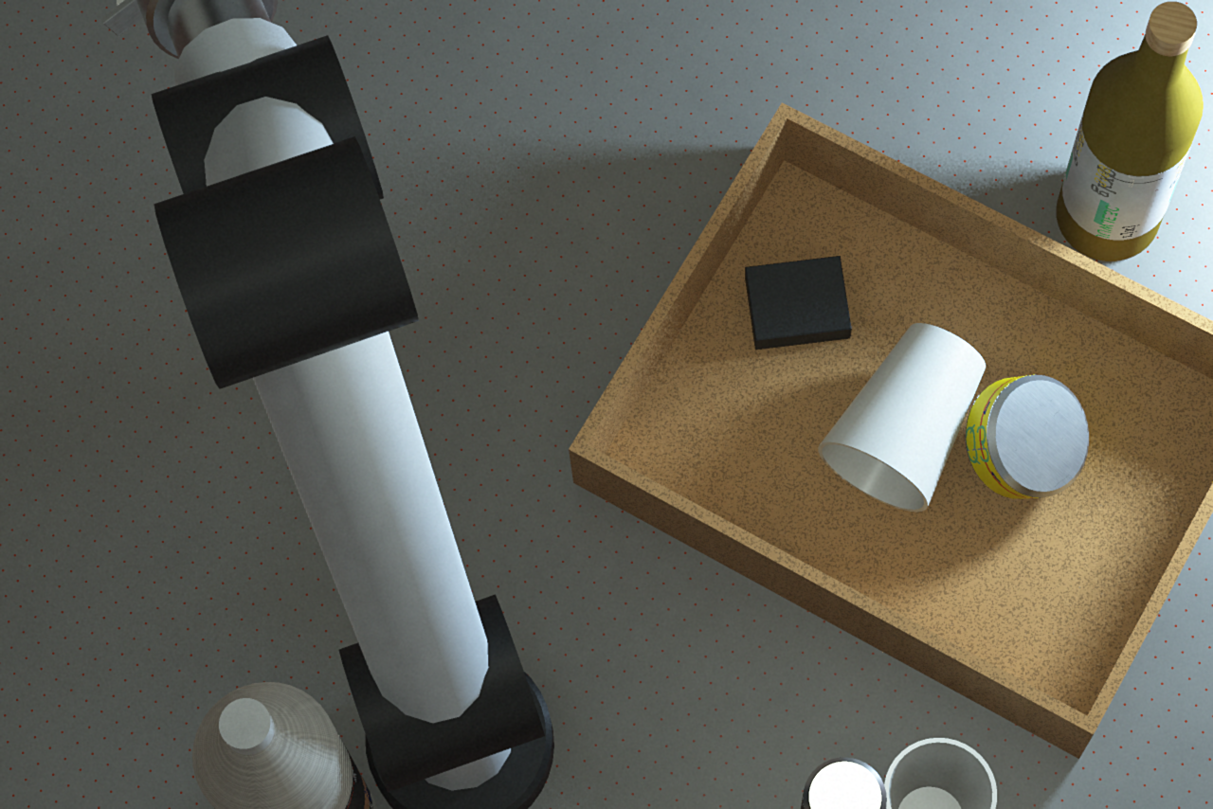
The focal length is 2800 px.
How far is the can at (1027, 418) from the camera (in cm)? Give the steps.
True size ~ 8.4 cm
Endpoints: (1027, 375), (1027, 497)
Size in pixels = 497 - 375 = 122 px
Depth = focal length * true size / size in pixels = 2800 * 8.4 / 122 = 192.8 cm
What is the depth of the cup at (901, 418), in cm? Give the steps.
True size ~ 13.0 cm
Endpoints: (865, 492), (946, 330)
Size in pixels = sqrt((946 - 865)**2 + (492 - 330)**2) = 181 px
Depth = focal length * true size / size in pixels = 2800 * 13.0 / 181 = 201.1 cm
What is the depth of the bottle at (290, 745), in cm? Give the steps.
True size ~ 9.0 cm
Endpoints: (193, 745), (344, 745)
Size in pixels = 344 - 193 = 151 px
Depth = focal length * true size / size in pixels = 2800 * 9.0 / 151 = 166.9 cm
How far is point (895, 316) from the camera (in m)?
2.019
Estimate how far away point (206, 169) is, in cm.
151.6
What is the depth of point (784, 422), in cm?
199.5
